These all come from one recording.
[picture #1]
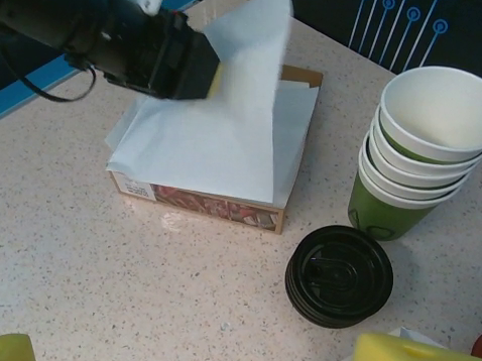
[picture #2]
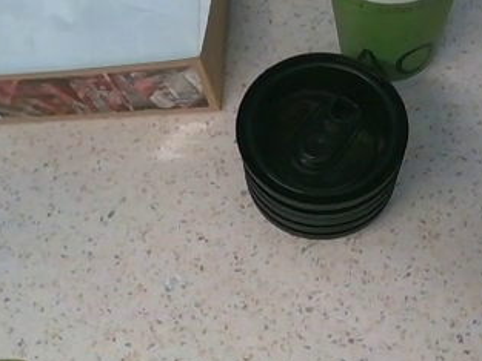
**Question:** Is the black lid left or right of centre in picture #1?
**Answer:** right

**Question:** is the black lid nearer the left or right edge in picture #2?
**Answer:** right

